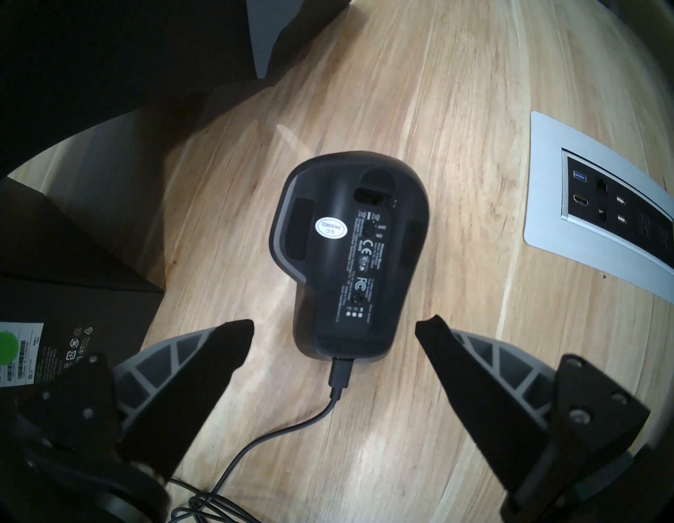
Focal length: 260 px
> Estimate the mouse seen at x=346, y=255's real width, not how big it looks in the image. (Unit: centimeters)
7.8 centimeters
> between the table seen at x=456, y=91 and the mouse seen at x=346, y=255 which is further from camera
the table
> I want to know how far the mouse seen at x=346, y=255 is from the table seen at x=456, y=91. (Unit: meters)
0.176 meters
